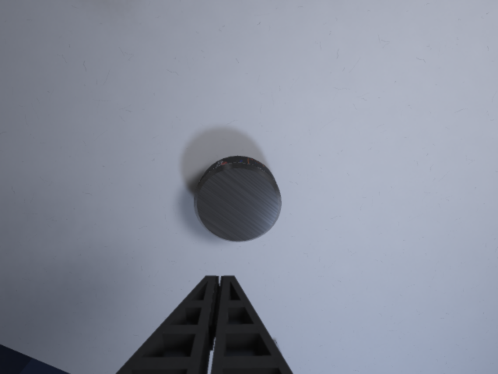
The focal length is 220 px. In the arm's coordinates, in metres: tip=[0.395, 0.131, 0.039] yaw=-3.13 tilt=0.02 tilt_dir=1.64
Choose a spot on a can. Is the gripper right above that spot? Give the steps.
Can: at (237, 199)
Spot straight below the gripper: (232, 191)
Gap right in the picture ≈ 0.005 m
Gap up in the picture ≈ -0.009 m
Picture right, in the arm's axes = (cos(yaw), sin(yaw)) = (cos(-3.13), sin(-3.13)) = (-1.000, -0.012)
Picture up, in the arm's axes = (-sin(yaw), cos(yaw)) = (0.012, -1.000)
Move = gap right × picture right + gap up × picture up = 0.005 × (-1.000, -0.012) + (-0.009) × (0.012, -1.000) = (-0.005, 0.009) m
New position = tip + move = (0.395, 0.131) + (-0.005, 0.009) = (0.390, 0.140) m
Distance to move = √((-0.005)² + 0.009²) = 0.010 m
Lined up (within 0.02 m)? 0.010 < 0.02, so yes
